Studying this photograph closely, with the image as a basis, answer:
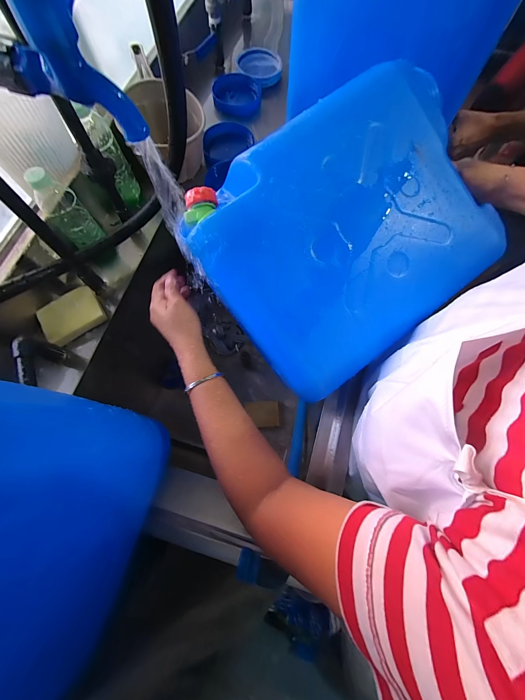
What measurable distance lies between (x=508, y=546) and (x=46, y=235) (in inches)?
22.93

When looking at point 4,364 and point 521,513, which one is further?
point 4,364

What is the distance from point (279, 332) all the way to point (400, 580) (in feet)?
0.803

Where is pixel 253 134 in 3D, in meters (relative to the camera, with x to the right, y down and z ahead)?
(-0.021, -0.506, 0.634)

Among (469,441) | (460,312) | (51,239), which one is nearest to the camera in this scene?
(469,441)

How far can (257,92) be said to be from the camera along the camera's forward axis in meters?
0.701

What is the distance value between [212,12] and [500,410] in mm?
988

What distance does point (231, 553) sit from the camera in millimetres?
401

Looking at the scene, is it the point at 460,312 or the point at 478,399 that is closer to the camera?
the point at 478,399

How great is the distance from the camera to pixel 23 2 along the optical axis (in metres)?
0.148

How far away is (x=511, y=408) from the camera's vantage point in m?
0.174

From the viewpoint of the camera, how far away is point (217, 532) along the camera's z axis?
420 mm

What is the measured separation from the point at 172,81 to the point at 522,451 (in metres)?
0.454

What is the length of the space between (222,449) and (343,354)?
0.622 feet

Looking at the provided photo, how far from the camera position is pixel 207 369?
13.99 inches

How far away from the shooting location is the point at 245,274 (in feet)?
1.059

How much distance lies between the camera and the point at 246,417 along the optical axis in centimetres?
35.2

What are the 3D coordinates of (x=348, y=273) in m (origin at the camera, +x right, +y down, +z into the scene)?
(0.107, -0.096, 0.336)

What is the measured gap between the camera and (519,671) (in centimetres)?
10.6

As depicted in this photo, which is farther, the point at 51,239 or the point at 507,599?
the point at 51,239

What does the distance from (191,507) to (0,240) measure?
633 millimetres

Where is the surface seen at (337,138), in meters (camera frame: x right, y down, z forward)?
(0.093, -0.261, 0.334)

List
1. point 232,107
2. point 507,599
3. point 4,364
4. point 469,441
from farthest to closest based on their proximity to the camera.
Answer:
point 232,107 → point 4,364 → point 469,441 → point 507,599
